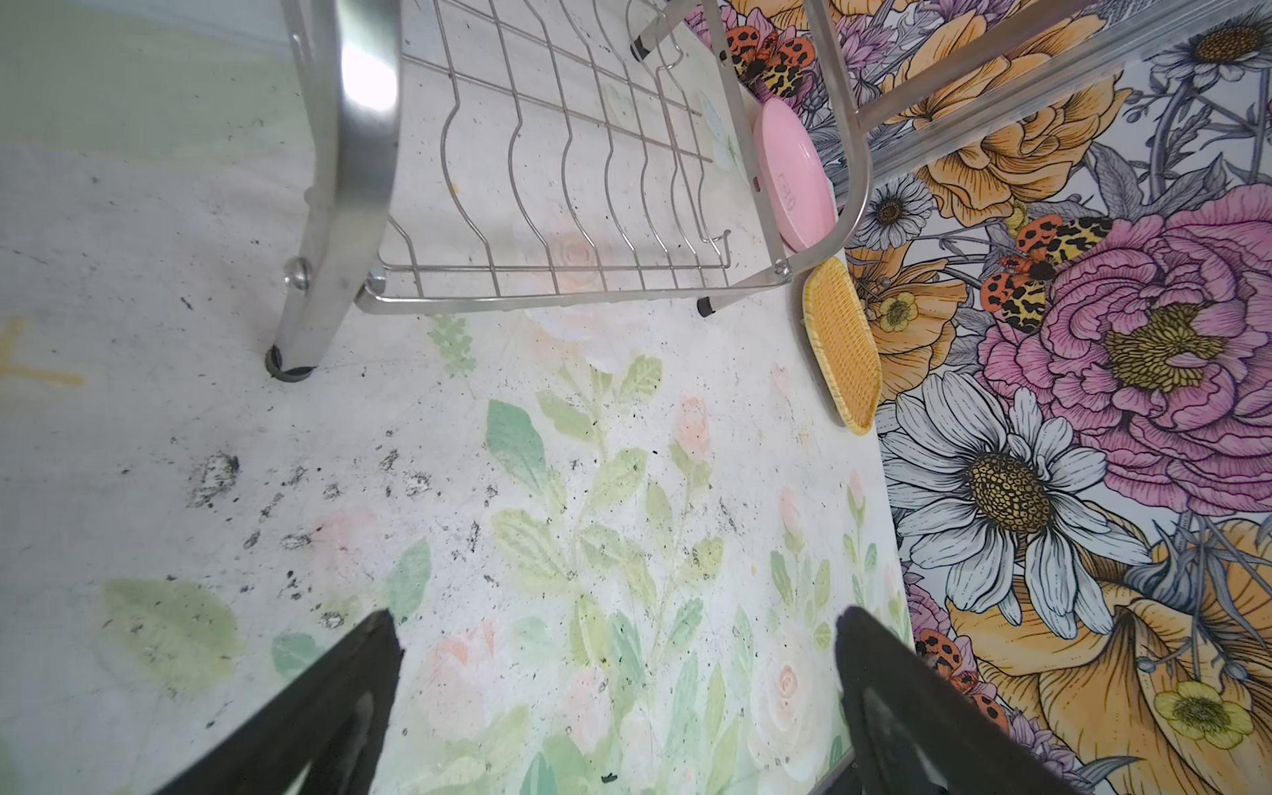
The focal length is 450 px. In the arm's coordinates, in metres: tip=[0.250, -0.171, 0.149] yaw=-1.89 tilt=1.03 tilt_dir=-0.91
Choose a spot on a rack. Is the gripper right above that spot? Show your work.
Rack: at (545, 189)
Spot straight below the gripper: (394, 594)
Error right in the picture: about 0.060 m
Error up in the picture: about 0.226 m
Picture right, in the arm's axes = (cos(yaw), sin(yaw)) = (cos(-1.89), sin(-1.89)) = (-0.314, -0.949)
Picture up, in the arm's axes = (-sin(yaw), cos(yaw)) = (0.949, -0.314)
Move = error right * picture right + error up * picture up = 0.060 * (-0.314, -0.949) + 0.226 * (0.949, -0.314) = (0.196, -0.128) m
Goal = tip + move = (0.250, -0.171) + (0.196, -0.128) = (0.446, -0.299) m
Length of the move = sqrt(0.196^2 + (-0.128)^2) = 0.234 m
Lined up (within 0.02 m)? 0.234 >= 0.02, so no
